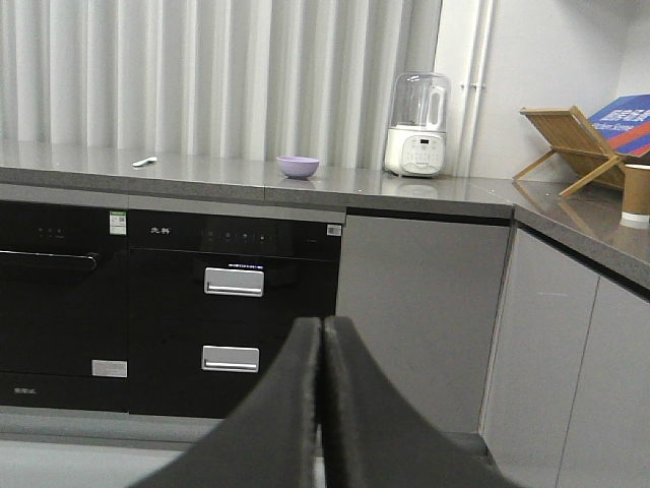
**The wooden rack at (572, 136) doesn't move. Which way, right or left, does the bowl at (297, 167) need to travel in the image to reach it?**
Right

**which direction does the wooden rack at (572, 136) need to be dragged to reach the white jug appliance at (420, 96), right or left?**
Left

